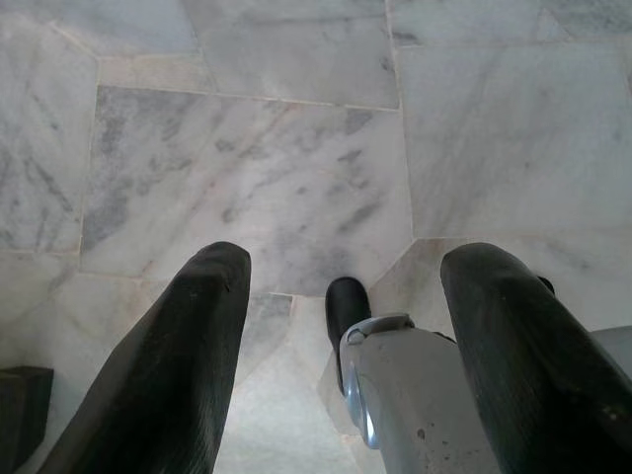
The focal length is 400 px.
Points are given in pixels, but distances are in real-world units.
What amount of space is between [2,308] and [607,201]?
40.00 inches

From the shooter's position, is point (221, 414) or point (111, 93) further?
point (111, 93)

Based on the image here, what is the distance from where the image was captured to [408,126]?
657mm

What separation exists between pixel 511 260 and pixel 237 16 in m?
0.710

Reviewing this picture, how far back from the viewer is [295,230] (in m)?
0.655

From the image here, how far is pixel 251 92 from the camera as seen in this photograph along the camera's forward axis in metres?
0.661

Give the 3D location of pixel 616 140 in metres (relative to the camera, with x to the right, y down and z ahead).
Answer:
(0.494, -0.163, 0.656)

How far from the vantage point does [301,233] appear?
0.655m

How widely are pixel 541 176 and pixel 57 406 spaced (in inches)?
34.78

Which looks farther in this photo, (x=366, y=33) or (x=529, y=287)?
(x=366, y=33)

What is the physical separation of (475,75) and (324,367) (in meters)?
0.542

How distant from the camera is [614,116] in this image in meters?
0.657

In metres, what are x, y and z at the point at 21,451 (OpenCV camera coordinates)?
(-0.438, 0.314, 0.593)

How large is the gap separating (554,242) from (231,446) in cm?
62.3

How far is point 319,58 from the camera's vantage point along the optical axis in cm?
66.1

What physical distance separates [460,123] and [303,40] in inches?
11.58

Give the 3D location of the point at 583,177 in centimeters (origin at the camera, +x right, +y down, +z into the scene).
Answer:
(43.7, -10.2, 65.5)

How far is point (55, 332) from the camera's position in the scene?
66.1cm

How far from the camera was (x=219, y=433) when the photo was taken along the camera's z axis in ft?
0.249

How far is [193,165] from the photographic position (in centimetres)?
66.0
